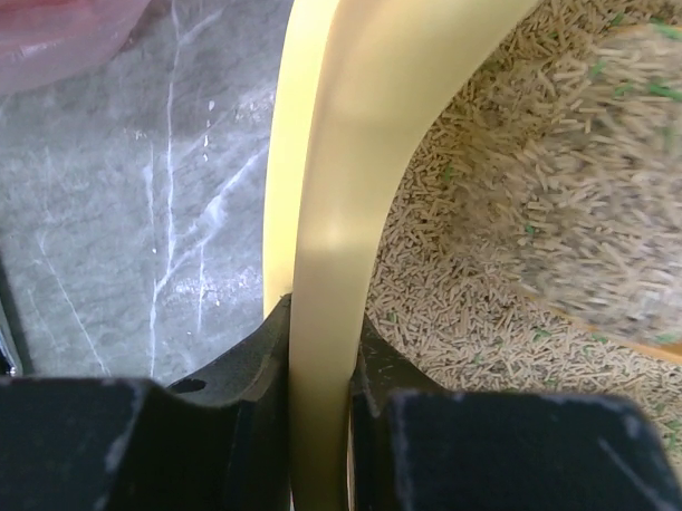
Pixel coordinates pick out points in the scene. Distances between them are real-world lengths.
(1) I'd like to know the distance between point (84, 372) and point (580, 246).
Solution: around 0.312 meters
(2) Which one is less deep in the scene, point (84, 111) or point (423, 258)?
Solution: point (423, 258)
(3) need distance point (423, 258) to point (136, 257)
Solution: around 0.177 meters
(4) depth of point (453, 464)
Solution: around 0.030 meters
